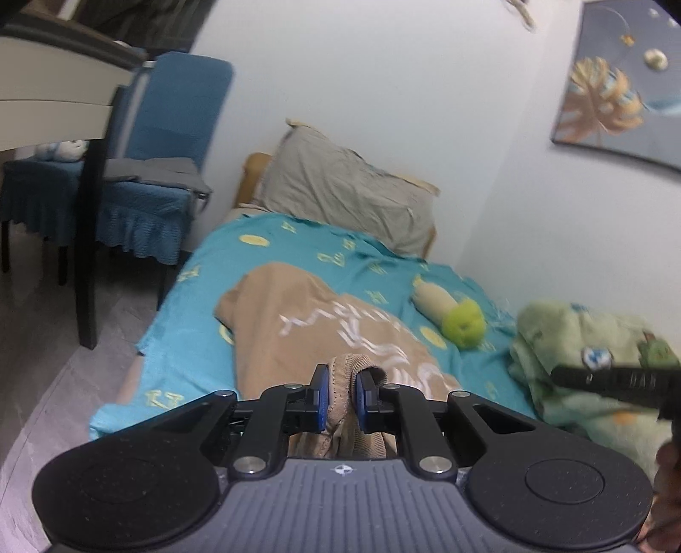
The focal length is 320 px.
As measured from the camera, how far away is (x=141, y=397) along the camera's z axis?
0.241 metres

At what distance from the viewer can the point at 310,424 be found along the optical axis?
0.095m

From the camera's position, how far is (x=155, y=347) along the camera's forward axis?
31.6 centimetres

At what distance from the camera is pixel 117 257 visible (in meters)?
1.134

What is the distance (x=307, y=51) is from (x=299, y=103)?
249 millimetres

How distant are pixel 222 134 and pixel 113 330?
865 mm

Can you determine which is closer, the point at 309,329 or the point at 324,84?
the point at 309,329

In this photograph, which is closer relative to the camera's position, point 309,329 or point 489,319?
point 309,329

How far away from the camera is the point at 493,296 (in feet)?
4.253

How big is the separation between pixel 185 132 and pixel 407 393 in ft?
4.416

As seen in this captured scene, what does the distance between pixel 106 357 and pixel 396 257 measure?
3.317 feet

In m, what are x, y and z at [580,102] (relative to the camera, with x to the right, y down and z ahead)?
(1.007, -0.826, 0.872)

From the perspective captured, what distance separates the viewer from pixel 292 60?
102.7cm

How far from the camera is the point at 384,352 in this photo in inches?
12.58

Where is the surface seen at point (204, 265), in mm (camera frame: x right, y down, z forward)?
(-263, -59, 562)

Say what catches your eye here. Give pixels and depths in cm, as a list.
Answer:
- teal bedsheet [383,260]: 98.4 cm
- green plush toy [462,326]: 66.1 cm
- tan shirt [324,336]: 34.7 cm
- pale green blanket [555,337]: 50.7 cm
- grey pillow [345,192]: 109.6 cm

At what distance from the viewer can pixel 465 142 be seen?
4.250ft

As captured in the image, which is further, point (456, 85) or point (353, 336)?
point (456, 85)
